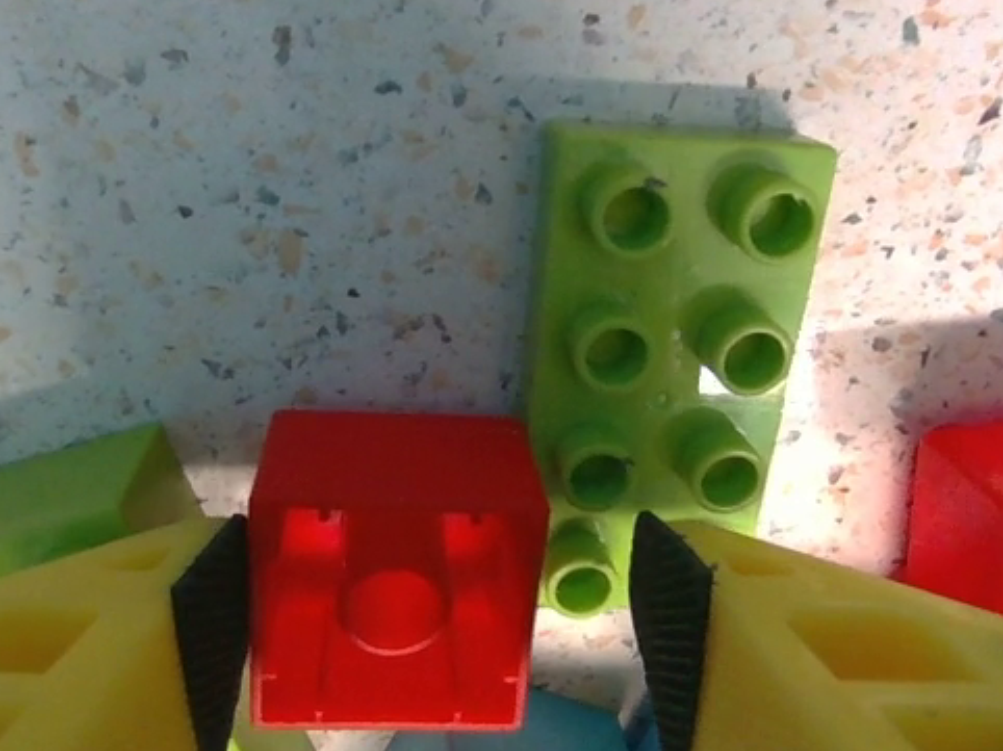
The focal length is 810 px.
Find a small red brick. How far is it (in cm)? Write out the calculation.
Pixel: (392, 566)
Endpoints: (249, 569), (539, 573)
Apparent size = sqrt((539 - 249)**2 + (573 - 569)**2) = 290 px
Actual size ~ 3.1 cm
Distance from the camera = focal length * actual size / apparent size = 810 * 3.1 / 290 = 8.7 cm
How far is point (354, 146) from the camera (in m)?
0.096
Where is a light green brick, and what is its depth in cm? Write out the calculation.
Pixel: (673, 348)
Endpoints: (525, 363), (786, 386)
Apparent size = sqrt((786 - 525)**2 + (386 - 363)**2) = 262 px
Actual size ~ 3.1 cm
Distance from the camera = focal length * actual size / apparent size = 810 * 3.1 / 262 = 9.6 cm
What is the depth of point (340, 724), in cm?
9.3
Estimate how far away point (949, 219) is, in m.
0.103
